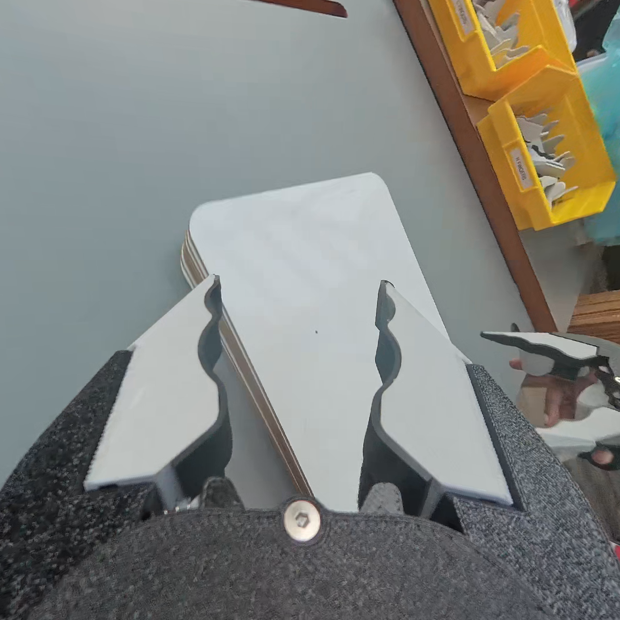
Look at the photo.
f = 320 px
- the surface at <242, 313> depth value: 20.6 centimetres
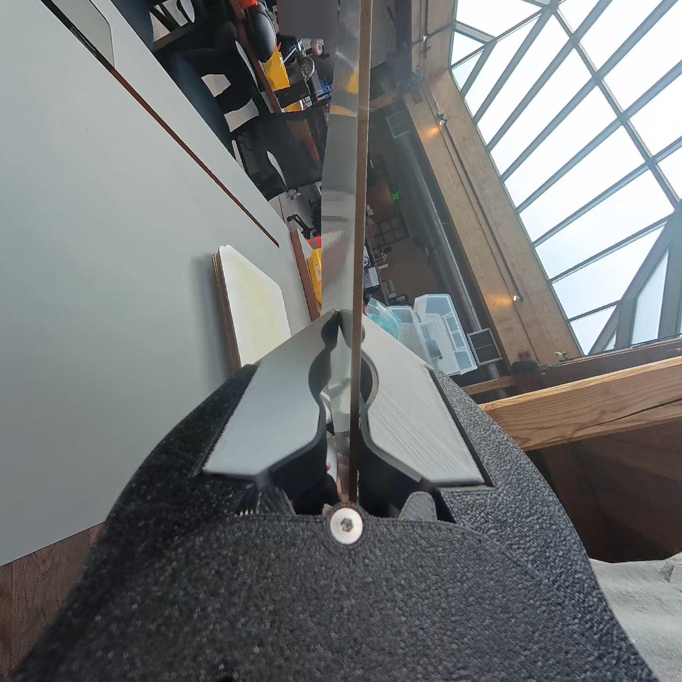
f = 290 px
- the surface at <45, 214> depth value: 27.0 centimetres
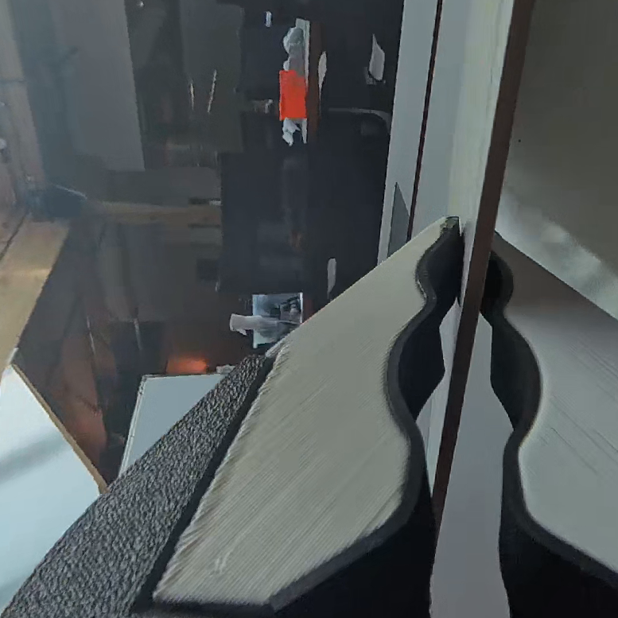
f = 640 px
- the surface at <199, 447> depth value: 8.7 centimetres
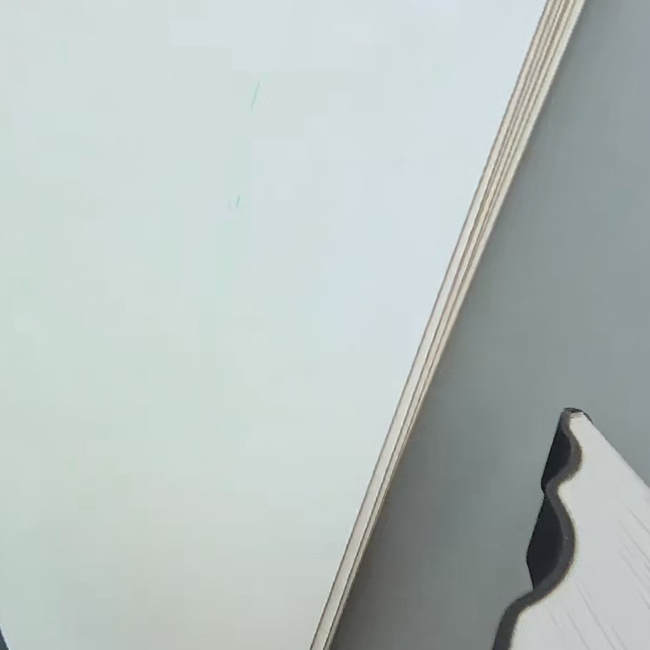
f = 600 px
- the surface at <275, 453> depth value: 16.0 centimetres
